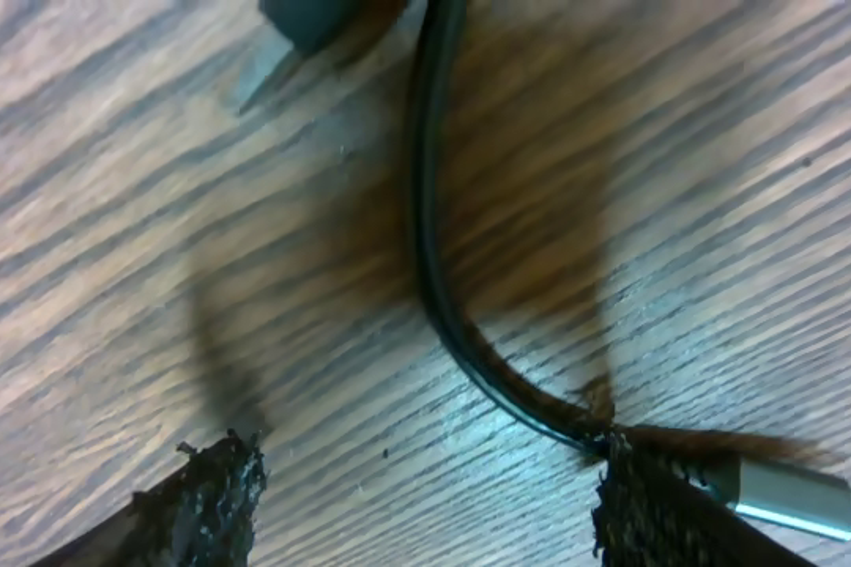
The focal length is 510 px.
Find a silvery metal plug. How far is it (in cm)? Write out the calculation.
Location: (796, 503)
Edge pixels: (784, 527), (799, 466)
Size in pixels = √((799 - 784)² + (527 - 466)²) = 63 px
Physical size ≈ 1.2 cm
Distance = focal length × physical size / size in pixels = 510 × 1.2 / 63 = 9.7 cm
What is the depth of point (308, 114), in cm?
7.6
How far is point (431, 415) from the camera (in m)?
0.098
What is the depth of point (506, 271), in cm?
8.5
